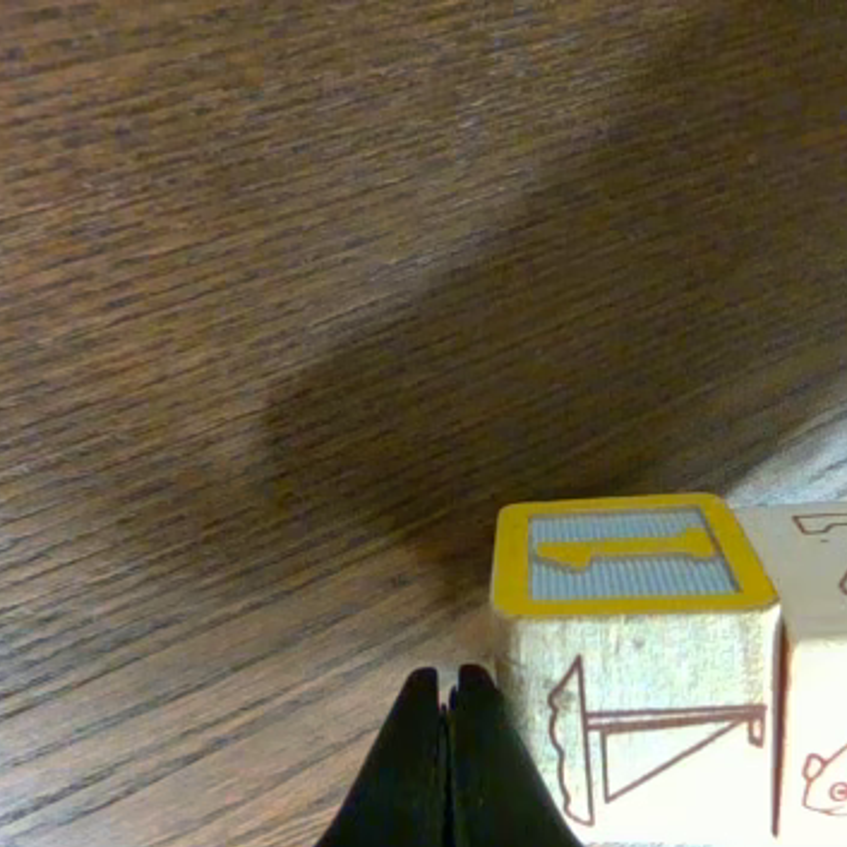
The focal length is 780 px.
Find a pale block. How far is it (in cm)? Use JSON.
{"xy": [634, 596], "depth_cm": 8.1}
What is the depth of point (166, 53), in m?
0.082
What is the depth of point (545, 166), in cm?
9.9
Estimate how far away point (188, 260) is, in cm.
8.8
